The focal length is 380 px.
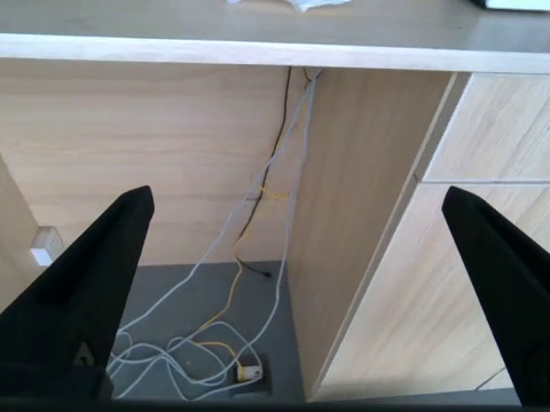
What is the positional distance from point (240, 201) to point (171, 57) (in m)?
0.792

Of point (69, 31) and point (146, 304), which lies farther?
point (146, 304)

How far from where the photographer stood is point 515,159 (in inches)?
15.92

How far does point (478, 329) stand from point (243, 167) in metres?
0.623

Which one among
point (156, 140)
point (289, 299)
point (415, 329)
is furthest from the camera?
point (289, 299)

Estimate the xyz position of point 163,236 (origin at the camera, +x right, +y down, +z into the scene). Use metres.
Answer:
(-0.330, 0.095, 1.153)

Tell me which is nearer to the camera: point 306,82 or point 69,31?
point 69,31

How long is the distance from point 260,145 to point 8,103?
0.546 meters

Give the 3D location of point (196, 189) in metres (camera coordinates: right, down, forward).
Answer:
(-0.206, -0.040, 1.033)

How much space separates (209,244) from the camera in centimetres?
119.5

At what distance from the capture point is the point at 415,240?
489mm

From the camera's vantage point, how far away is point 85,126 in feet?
2.868

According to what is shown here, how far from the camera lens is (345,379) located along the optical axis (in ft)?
2.709

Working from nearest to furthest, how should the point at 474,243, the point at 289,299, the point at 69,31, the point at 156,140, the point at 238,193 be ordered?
the point at 474,243 < the point at 69,31 < the point at 156,140 < the point at 238,193 < the point at 289,299

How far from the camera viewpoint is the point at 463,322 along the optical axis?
2.205ft

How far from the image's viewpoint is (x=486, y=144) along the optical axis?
1.269ft

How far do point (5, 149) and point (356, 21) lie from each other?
0.889 metres

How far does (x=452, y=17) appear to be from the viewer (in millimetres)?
362

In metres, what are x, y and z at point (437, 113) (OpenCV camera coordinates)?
(0.156, -0.087, 0.373)

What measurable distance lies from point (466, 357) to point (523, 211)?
0.454m

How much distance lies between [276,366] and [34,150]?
821 mm

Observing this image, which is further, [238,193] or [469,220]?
[238,193]

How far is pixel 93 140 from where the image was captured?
900mm
